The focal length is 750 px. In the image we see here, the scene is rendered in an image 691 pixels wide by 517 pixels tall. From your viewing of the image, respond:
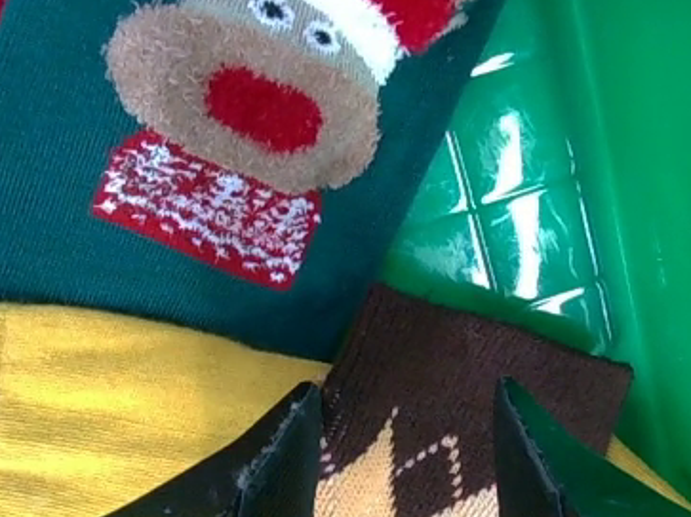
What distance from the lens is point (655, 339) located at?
0.536 ft

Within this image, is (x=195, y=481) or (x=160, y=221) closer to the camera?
(x=195, y=481)

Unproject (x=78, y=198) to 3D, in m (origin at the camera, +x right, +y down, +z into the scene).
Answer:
(-0.048, -0.011, 0.139)

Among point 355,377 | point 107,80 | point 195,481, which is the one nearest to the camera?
point 195,481

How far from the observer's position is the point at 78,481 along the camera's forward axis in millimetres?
146

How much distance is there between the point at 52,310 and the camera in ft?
0.47

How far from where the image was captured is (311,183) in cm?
14.6

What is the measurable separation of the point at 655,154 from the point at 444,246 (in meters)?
0.05

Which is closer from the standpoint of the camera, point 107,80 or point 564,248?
point 107,80

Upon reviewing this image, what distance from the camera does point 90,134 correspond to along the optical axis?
13.3 centimetres

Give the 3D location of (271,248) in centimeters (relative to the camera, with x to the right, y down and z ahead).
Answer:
(-1.4, -0.2, 15.0)

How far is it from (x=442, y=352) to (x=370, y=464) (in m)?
0.03

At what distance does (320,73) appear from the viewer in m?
0.14

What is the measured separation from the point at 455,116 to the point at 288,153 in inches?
1.58

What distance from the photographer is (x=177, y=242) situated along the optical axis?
0.14m

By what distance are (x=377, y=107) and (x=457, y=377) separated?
0.197 feet

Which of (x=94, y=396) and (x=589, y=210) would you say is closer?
(x=94, y=396)

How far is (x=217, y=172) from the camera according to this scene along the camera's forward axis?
0.14 metres

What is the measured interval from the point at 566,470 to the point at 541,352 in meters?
0.07

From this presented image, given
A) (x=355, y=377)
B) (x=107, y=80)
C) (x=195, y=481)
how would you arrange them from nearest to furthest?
(x=195, y=481), (x=107, y=80), (x=355, y=377)

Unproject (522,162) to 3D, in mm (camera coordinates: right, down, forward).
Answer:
(39, -21, 164)

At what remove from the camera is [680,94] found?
125 mm

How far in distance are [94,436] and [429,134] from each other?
90 mm
